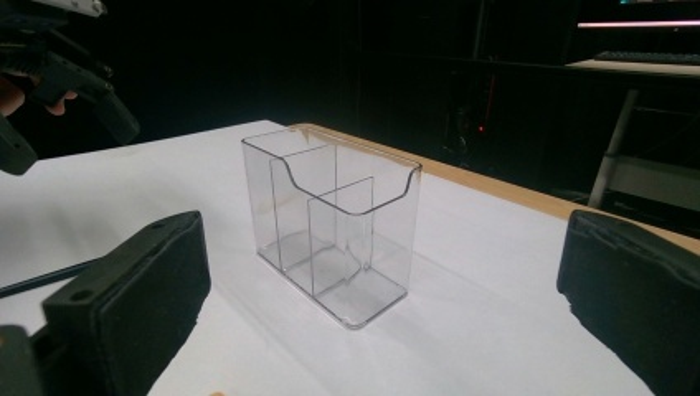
Please determine whether point (468, 167) is closer to the camera than point (512, 289). Yes or no?
Answer: no
Please determine whether point (50, 203) is closer to the camera than point (266, 287). Yes or no?
Answer: no
Please determine whether point (377, 314) is closer to the camera than point (245, 183). Yes or no?
Answer: yes
What depth would a depth sensor at the camera report for point (486, 164)? Answer in mm.
Answer: roughly 2060 millimeters
How much distance lies between point (468, 167) and point (245, 183), point to point? Answer in mm.
Answer: roughly 1770 millimeters
Give an estimate of the distance between point (50, 203) and point (266, 287). Answer in mm.
Answer: roughly 293 millimeters
